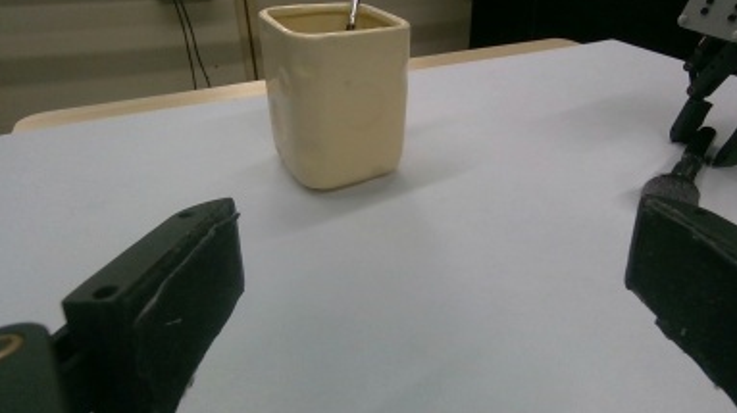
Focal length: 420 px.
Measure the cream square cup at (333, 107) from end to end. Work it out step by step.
Real size ~ 13.4 cm
Opposite edges: (333, 4), (333, 187)
Size in pixels = 187 - 4 = 183 px
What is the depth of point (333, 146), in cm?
27.0
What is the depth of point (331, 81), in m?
0.245
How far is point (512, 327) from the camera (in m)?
0.205
